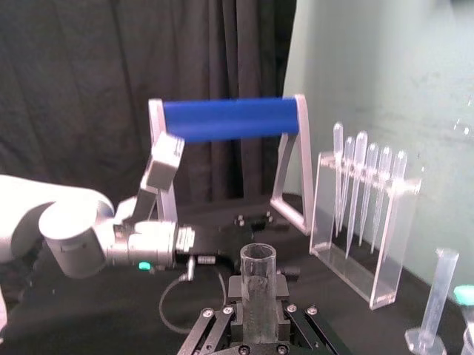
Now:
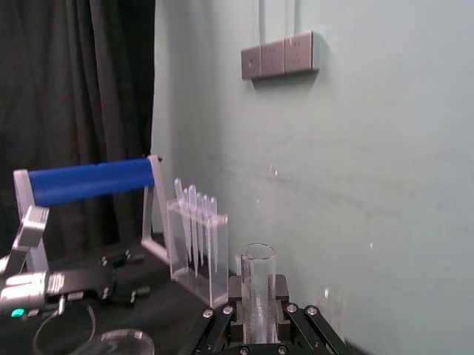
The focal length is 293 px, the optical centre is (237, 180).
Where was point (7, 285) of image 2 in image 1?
[135, 231]
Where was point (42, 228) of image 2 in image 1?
[174, 167]
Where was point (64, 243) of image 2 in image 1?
[189, 190]
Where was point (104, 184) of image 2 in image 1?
[241, 125]
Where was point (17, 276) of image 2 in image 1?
[145, 223]
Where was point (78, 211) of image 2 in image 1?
[204, 160]
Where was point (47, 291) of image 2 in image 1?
[175, 248]
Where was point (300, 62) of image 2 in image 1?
out of view
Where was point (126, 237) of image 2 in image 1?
[251, 193]
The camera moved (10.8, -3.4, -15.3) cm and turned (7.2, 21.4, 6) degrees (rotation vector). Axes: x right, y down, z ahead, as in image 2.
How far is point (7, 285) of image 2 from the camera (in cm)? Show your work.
In image 1: (135, 231)
Lens distortion: small
Corrected for the turn = (135, 231) rotated by (-7.2, -21.4, -6) degrees = (-11, 308)
Parallax in y = 308 − 285 = 23 px
Pixels from centre = 308 − 180 = 128 px
Depth = (focal length × move down − pixels from centre × move ahead) / parallax = (293 × (-3.4) − 128 × (-15.3)) / 23 = (-996.2 − (-1958.4)) / 23 = 962.2 / 23 = 41.8 cm
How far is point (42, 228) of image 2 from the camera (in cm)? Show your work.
In image 1: (174, 167)
Lens distortion: small
Corrected for the turn = (174, 167) rotated by (-7.2, -21.4, -6) degrees = (43, 220)
Parallax in y = 220 − 228 = -8 px, too small to triangulate
Depth ≈ 37.9 cm
